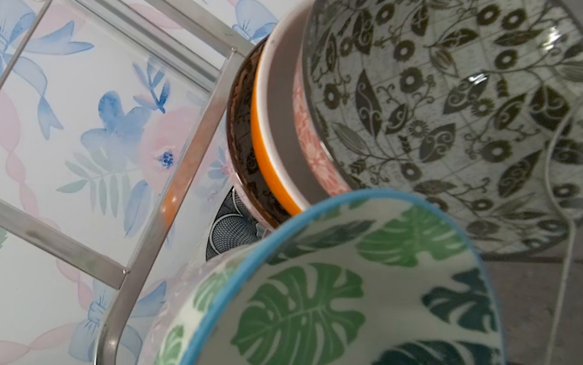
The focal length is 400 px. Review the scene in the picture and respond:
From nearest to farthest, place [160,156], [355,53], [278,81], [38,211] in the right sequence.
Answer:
[278,81]
[355,53]
[38,211]
[160,156]

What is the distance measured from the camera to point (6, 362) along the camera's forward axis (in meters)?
0.480

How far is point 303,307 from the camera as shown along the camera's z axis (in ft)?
0.491

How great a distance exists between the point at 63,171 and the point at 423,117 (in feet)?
1.678

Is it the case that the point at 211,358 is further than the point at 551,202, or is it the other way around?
the point at 551,202

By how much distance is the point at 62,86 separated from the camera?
546 millimetres

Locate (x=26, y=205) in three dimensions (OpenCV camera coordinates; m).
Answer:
(-0.381, 0.031, 0.506)

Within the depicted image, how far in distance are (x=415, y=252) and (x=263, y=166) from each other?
0.222ft

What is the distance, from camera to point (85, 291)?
54.9 cm

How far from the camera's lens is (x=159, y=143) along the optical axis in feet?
2.058

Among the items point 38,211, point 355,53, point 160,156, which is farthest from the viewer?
point 160,156

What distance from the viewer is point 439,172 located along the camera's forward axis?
0.683 ft

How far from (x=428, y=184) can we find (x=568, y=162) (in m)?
0.044

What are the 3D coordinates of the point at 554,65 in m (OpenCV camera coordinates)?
(0.095, -0.042, 0.200)

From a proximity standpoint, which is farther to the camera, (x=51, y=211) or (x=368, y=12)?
(x=51, y=211)

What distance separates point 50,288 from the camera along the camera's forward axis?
52.0cm

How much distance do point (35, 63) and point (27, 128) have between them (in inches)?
3.69

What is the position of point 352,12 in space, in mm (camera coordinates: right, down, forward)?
(21, -64, 183)

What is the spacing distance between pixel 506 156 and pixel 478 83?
3.1 cm

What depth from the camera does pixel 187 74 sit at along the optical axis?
25.12 inches

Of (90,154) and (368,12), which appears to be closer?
(368,12)

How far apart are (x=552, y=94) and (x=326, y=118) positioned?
3.39 inches

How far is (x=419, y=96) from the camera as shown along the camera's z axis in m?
0.211
